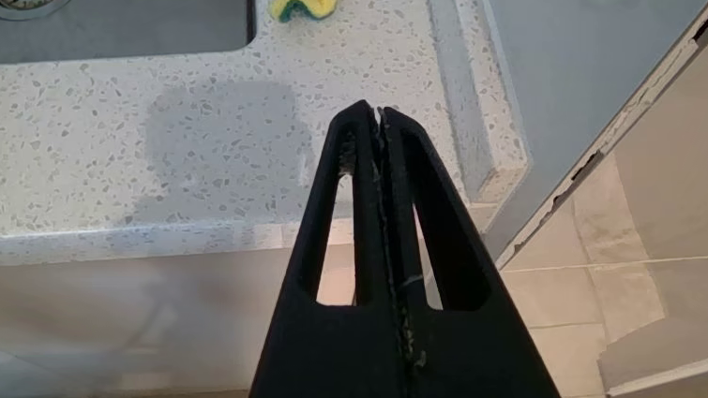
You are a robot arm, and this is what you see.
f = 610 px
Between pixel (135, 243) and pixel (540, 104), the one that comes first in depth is pixel (540, 104).
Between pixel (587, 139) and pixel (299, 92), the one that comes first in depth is pixel (587, 139).
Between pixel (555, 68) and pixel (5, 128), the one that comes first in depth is pixel (555, 68).
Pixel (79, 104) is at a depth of 29.3 cm.
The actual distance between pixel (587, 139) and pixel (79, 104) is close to 23.5 cm.
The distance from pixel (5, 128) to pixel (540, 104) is 25.0 cm.
